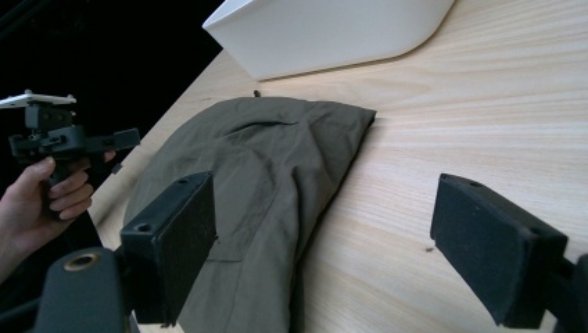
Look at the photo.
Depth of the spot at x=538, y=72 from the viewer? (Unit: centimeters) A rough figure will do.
Approximately 16 cm.

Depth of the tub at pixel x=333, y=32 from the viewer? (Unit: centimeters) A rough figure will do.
Approximately 25 cm.

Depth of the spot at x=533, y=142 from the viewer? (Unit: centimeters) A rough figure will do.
Approximately 13 cm.

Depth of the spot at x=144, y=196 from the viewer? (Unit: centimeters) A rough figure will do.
Approximately 28 cm.

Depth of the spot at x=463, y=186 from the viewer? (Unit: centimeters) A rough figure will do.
Approximately 8 cm.

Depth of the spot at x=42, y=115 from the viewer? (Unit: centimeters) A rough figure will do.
Approximately 38 cm.

